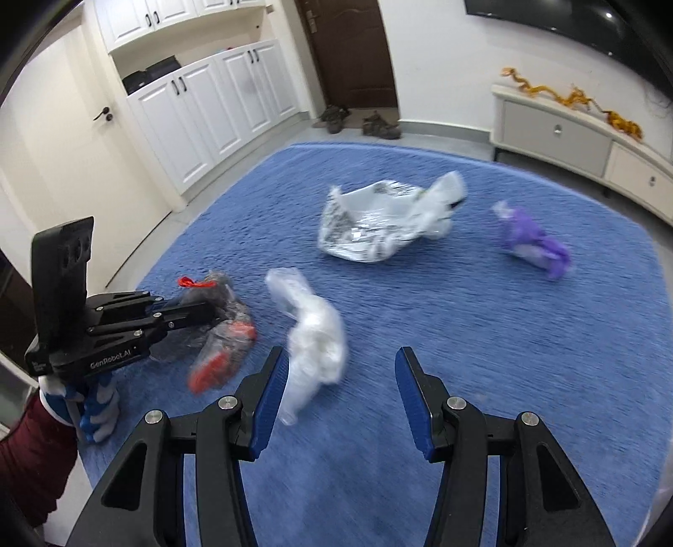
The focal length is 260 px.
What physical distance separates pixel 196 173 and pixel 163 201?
0.313 meters

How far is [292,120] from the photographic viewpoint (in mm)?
2076

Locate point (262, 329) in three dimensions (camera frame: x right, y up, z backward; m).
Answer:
(-0.060, -0.032, -0.191)

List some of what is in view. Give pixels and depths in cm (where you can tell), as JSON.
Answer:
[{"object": "door", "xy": [348, 50]}, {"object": "rug", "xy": [504, 336], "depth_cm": 14.4}, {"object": "grey bag", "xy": [232, 339], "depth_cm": 16.7}]

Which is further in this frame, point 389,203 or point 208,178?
point 208,178

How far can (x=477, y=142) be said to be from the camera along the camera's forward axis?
4.068 feet

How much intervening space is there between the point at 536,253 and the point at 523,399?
0.108m

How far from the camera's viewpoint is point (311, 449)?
13.1 cm

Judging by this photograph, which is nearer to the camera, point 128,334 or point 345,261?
point 128,334

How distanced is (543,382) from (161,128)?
1.944 m

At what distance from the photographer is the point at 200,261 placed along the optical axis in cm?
26.2

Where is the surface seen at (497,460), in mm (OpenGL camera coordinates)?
(88, -97, -102)

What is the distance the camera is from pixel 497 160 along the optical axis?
3.420 feet

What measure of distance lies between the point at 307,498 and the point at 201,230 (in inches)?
12.55

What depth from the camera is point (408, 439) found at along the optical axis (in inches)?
4.88

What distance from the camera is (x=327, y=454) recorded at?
12.8 cm

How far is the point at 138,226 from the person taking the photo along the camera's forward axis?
1.361 meters

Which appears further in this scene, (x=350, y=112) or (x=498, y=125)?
(x=350, y=112)
